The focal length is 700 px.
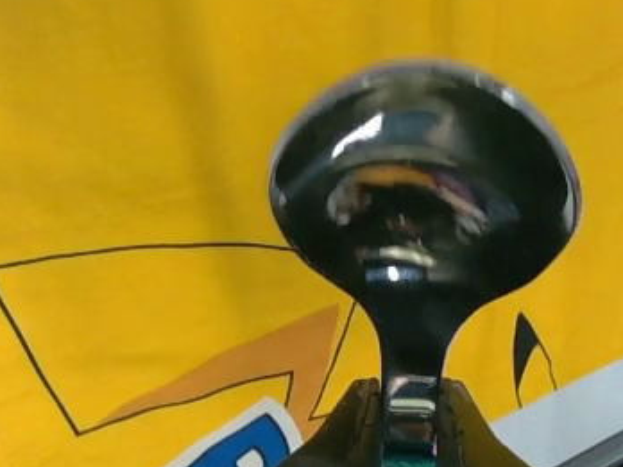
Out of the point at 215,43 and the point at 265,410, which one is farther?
the point at 265,410

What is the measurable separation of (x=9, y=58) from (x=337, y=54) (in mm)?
126

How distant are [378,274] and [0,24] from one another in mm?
190

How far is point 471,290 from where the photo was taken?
12.1 centimetres

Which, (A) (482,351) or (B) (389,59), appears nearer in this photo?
(B) (389,59)

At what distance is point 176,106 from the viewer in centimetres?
28.7

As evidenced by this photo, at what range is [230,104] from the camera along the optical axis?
0.973 feet

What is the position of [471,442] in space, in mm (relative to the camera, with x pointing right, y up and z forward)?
(23, -30, 97)

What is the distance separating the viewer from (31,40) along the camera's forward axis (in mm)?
259

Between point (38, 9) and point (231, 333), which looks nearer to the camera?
point (38, 9)

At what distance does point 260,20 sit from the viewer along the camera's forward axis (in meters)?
0.29

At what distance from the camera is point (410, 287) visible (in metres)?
0.12

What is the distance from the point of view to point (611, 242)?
1.438ft

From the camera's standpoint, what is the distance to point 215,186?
12.03 inches

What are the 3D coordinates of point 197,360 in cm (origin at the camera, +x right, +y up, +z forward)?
(-5.2, -6.0, 33.1)

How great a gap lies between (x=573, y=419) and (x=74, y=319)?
0.37 metres

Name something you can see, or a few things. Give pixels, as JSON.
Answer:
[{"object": "shiny bowl", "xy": [425, 179]}]

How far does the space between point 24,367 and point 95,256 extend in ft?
0.18
